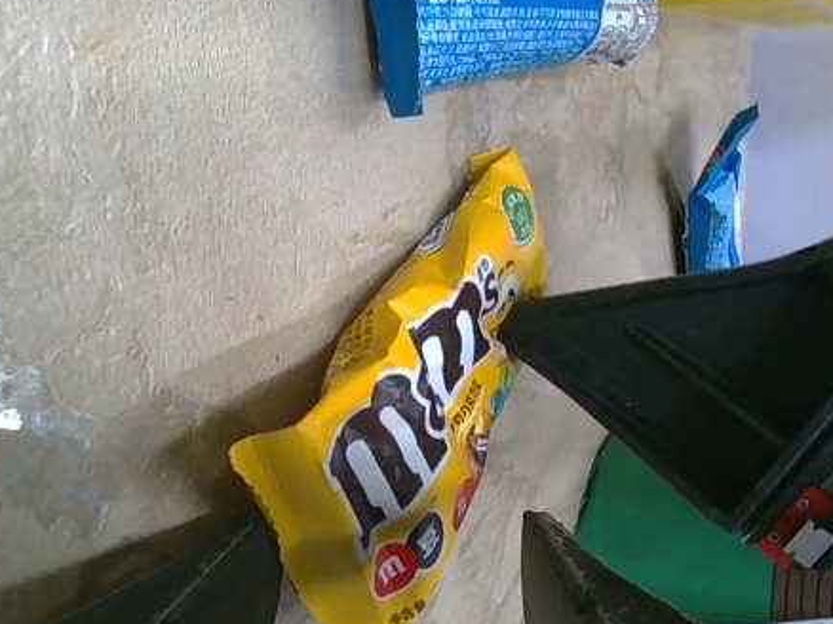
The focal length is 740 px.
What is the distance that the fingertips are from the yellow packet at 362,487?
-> 12 mm
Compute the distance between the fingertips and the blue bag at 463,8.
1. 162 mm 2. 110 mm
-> 2. 110 mm
